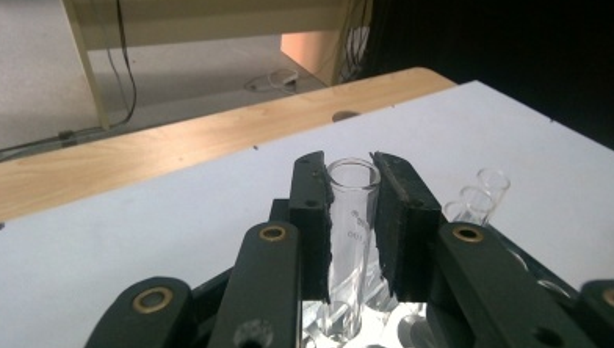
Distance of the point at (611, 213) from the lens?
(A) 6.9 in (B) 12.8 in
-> B
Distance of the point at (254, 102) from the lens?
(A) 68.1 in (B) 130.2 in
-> A
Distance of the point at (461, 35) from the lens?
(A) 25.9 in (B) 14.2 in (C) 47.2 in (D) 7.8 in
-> C
